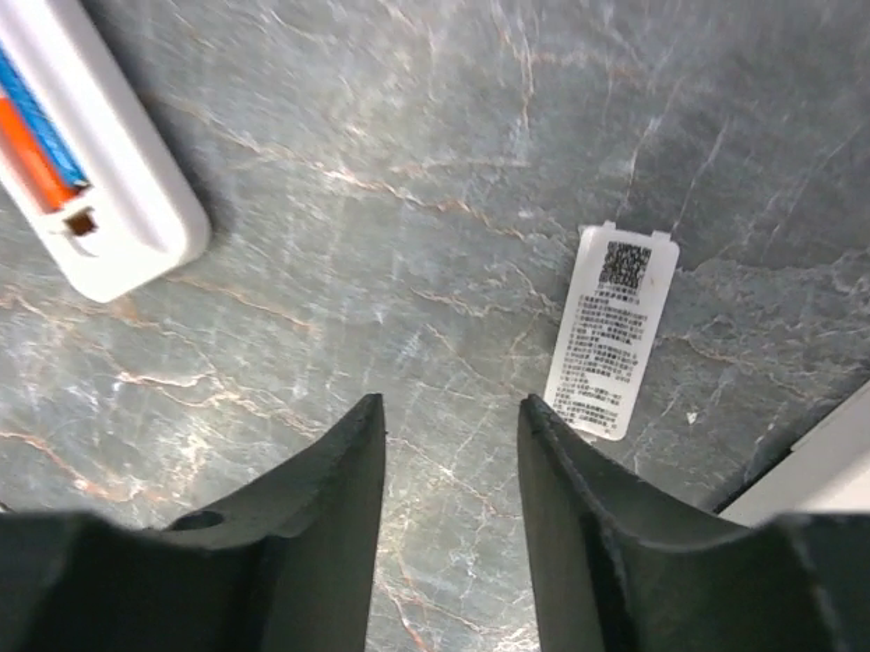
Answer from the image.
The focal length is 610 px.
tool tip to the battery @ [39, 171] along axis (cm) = 5.5
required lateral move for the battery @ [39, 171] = left
